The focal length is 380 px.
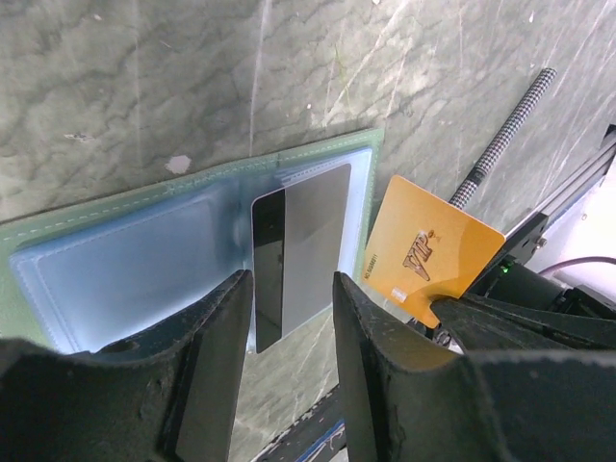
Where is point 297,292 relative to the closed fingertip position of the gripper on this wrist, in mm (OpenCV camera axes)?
(-6, 10, 35)

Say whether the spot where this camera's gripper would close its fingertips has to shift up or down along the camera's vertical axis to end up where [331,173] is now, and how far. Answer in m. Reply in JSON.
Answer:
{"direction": "up", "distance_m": 0.044}

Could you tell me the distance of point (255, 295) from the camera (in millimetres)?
163

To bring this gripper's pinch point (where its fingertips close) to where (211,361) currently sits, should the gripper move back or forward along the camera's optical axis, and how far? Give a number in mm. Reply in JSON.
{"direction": "back", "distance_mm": 64}

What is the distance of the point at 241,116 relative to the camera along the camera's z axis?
0.13 metres

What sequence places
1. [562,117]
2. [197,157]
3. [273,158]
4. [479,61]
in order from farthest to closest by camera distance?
[562,117] > [479,61] > [273,158] > [197,157]

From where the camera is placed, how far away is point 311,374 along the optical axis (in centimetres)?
25.7

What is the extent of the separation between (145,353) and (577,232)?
0.70m

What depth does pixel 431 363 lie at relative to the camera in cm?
6.4

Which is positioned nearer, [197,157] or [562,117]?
[197,157]

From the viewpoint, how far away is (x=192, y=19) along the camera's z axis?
10.6 cm

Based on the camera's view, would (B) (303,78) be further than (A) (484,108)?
No

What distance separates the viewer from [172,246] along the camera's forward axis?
13.3cm

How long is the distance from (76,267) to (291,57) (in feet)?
0.32

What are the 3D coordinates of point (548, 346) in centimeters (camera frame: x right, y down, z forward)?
(10.6, 4.9, 16.4)

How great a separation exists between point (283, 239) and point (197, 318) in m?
0.07

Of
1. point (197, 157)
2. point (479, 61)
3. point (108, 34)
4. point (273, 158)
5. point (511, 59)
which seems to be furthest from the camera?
point (511, 59)

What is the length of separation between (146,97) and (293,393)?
0.21 metres

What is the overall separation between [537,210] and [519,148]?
0.15 m

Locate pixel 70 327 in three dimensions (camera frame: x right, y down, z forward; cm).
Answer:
(-7.7, 3.1, 12.1)

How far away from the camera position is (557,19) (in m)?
0.24

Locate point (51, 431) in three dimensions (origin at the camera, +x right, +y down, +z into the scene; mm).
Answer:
(-26, 20, 38)

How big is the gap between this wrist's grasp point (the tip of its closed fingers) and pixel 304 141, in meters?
0.06

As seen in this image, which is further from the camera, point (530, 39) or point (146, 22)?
point (530, 39)

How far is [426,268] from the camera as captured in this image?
7.28 inches

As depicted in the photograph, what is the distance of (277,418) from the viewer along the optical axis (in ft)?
0.84

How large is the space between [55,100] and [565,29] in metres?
0.30
